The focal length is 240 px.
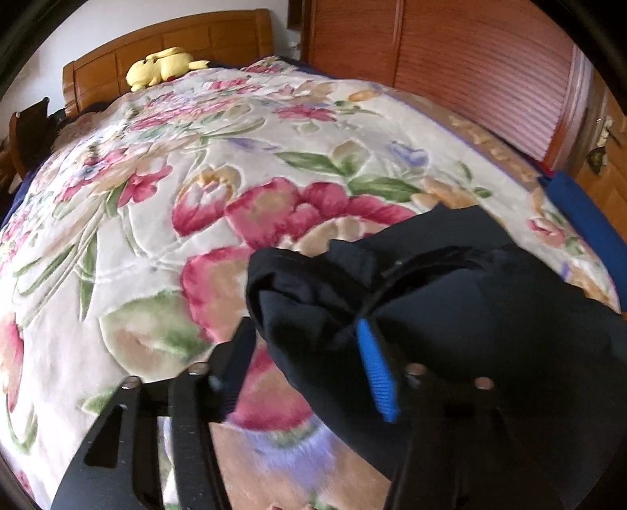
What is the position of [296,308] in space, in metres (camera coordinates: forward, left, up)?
(0.141, 0.006, -0.026)

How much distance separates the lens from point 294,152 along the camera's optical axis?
325mm

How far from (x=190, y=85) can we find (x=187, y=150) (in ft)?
2.701

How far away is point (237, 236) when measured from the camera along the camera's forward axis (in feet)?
0.717

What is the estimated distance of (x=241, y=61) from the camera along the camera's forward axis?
41.18 inches

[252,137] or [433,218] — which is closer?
[433,218]

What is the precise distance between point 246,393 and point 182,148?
391 mm

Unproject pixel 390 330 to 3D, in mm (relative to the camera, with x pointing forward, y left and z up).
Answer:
(136, -50, -39)

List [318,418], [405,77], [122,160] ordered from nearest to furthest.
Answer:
[318,418] → [122,160] → [405,77]

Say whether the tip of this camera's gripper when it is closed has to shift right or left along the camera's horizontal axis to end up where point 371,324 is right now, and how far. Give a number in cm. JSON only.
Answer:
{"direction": "right", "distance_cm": 3.0}

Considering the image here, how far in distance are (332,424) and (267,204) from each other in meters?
0.209

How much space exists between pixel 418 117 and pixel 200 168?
1.429 feet

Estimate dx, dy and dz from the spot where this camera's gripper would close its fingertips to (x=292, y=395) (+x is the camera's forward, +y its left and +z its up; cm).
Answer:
(0.5, 0.9, -4.6)

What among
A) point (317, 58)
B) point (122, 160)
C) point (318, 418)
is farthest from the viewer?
point (317, 58)

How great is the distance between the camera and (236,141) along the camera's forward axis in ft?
1.112

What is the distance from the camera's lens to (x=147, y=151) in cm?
35.6

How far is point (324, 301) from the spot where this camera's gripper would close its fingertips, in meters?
0.023

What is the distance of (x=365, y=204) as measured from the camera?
0.256m

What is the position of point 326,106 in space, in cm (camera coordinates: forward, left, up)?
(47.8, -4.5, 37.0)

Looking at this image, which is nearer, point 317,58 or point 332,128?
point 332,128

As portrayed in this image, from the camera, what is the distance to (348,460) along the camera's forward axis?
108 mm

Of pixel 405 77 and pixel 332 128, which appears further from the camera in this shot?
pixel 405 77

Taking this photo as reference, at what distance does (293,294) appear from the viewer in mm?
148

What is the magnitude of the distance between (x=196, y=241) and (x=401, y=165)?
0.294 meters

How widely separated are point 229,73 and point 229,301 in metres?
1.168

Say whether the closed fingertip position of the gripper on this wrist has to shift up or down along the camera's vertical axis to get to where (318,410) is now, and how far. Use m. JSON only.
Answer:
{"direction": "down", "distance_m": 0.044}

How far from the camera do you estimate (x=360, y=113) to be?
445 millimetres
